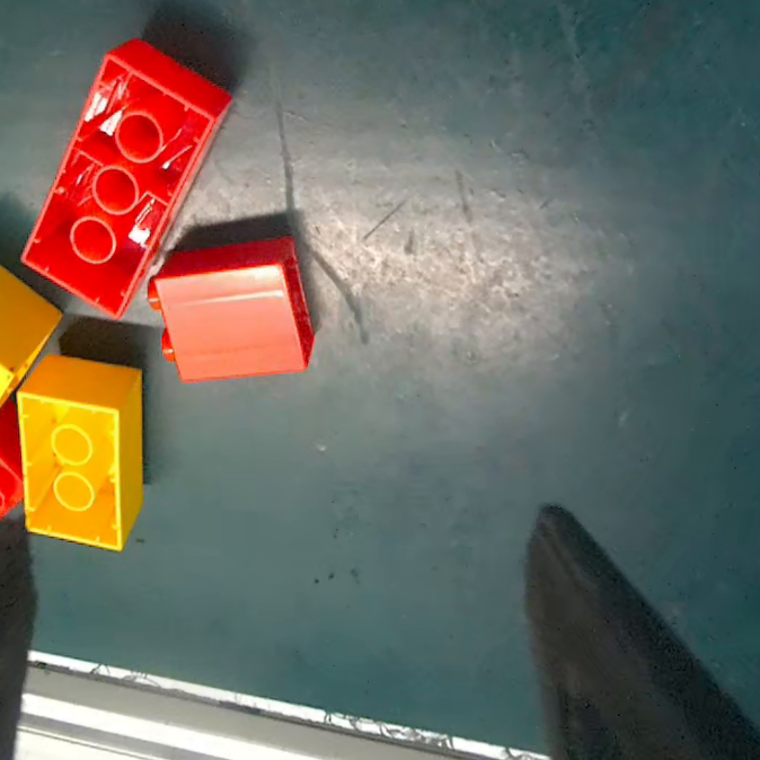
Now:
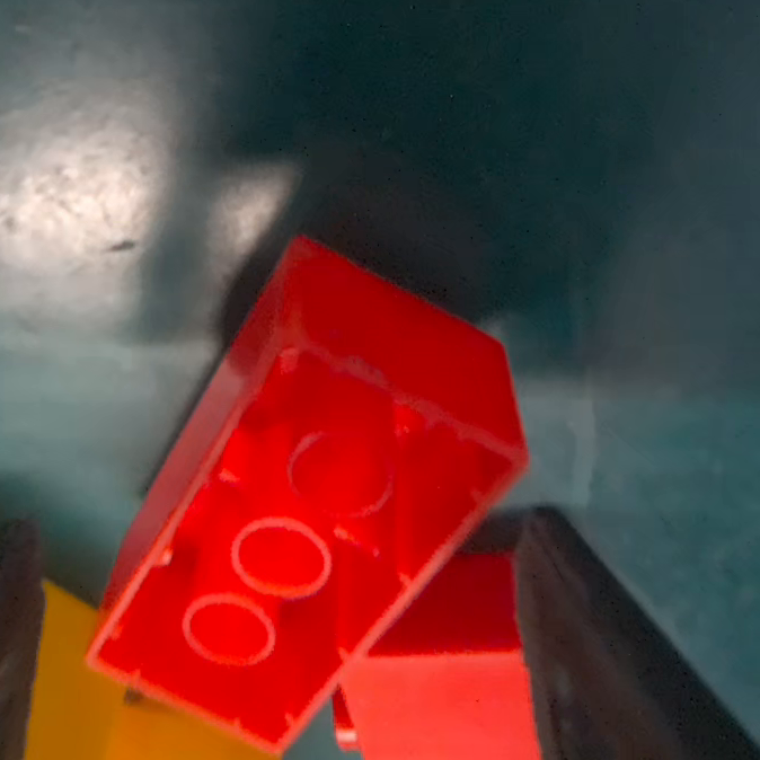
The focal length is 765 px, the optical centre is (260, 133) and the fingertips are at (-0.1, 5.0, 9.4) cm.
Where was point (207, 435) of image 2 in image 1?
[82, 135]
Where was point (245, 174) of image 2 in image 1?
[112, 17]
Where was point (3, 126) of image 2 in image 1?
out of view
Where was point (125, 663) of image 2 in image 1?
[41, 261]
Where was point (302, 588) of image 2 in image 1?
[126, 208]
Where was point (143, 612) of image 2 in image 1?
[51, 228]
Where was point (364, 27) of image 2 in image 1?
out of view
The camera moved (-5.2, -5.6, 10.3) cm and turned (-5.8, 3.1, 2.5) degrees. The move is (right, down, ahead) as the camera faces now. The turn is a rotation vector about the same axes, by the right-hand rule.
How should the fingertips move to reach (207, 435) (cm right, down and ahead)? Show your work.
In image 1: (82, 135)
Lens distortion: small
Without the rotation = (82, 135) rotated by (5.8, -3.1, -2.5) degrees = (35, 66)
Disparity in y = 66 - 435 = -369 px
Pixels from centre = 66 - 133 = -67 px
Depth = (focal length * move down - pixels from centre * move ahead) / disparity = (765 * (-5.6) - (-67) * 10.3) / (-369) = (-4284 - (-690.1)) / (-369) = -3593.9 / (-369) = 9.7 cm
Right of the camera: about -0.7 cm
Down from the camera: about 3.6 cm
From the fingertips = (right, down, depth) - fingertips = (-0.7, 3.6, 9.7) - (-0.1, 5.0, 9.4) = (-0.6, -1.4, 0.3) cm
Between the fingers? maybe
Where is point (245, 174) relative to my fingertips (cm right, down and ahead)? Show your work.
In image 1: (112, 17)
Lens distortion: small
Without the rotation = (112, 17) rotated by (5.8, -3.1, -2.5) degrees = (58, -58)
Disparity in y = -58 - 174 = -232 px
Pixels from centre = -58 - 133 = -191 px
Depth = (focal length * move down - pixels from centre * move ahead) / disparity = (765 * (-5.6) - (-191) * 10.3) / (-232) = (-4284 - (-1967.3)) / (-232) = -2316.7 / (-232) = 10.0 cm
Right of the camera = (x - centre x) * depth / focal length = (245 - 260) * 10.0 / 765 = -0.2 cm
Down from the camera = (y - centre y) * depth / focal length = (174 - 133) * 10.0 / 765 = 0.5 cm
From the fingertips = (right, down, depth) - fingertips = (-0.2, 0.5, 10.0) - (-0.1, 5.0, 9.4) = (-0.1, -4.5, 0.6) cm
Between the fingers? no
